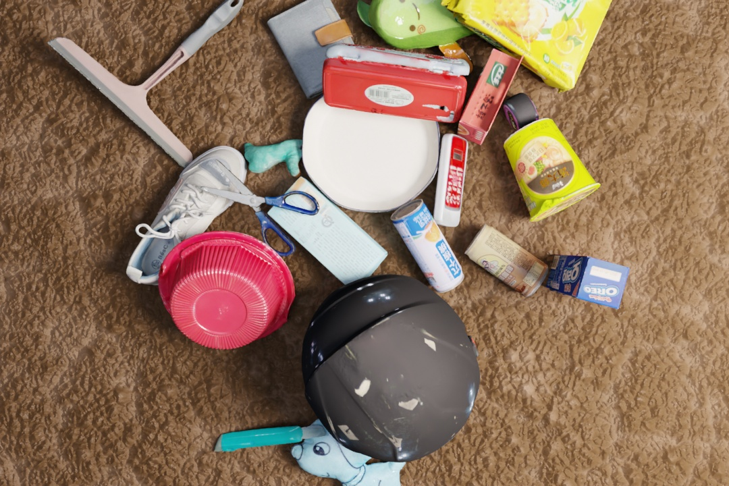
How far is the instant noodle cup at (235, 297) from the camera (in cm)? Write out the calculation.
Endpoints: (158, 288), (294, 288)
Physical span: about 19.3 cm
Span in pixels = 294 - 158 = 136 px
Focal length: about 620 px
Depth = focal length * physical span / span in pixels = 620 * 19.3 / 136 = 88.0 cm
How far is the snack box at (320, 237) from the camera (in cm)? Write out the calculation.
Endpoints: (288, 189), (376, 269)
Physical span: about 17.8 cm
Span in pixels = sqrt((376 - 288)^2 + (269 - 189)^2) = 119 px
Depth = focal length * physical span / span in pixels = 620 * 17.8 / 119 = 92.7 cm
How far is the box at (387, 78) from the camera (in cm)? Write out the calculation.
Endpoints: (322, 73), (466, 92)
Physical span: about 20.5 cm
Span in pixels = sqrt((466 - 322)^2 + (92 - 73)^2) = 145 px
Depth = focal length * physical span / span in pixels = 620 * 20.5 / 145 = 87.7 cm
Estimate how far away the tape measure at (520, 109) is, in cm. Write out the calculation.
Endpoints: (512, 96), (527, 124)
Physical span: about 4.8 cm
Span in pixels = sqrt((527 - 512)^2 + (124 - 96)^2) = 32 px
Depth = focal length * physical span / span in pixels = 620 * 4.8 / 32 = 93.0 cm
